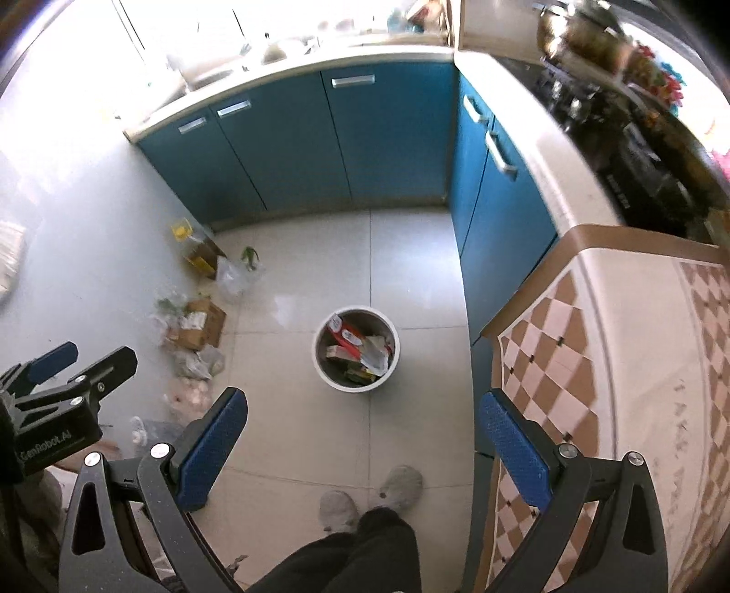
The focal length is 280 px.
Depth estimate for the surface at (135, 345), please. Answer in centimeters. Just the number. 79.2
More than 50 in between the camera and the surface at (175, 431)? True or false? False
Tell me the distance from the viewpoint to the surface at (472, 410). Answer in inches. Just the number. 34.0
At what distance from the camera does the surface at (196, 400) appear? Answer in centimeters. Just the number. 94.8
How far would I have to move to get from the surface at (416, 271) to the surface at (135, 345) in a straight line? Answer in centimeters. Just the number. 112.9
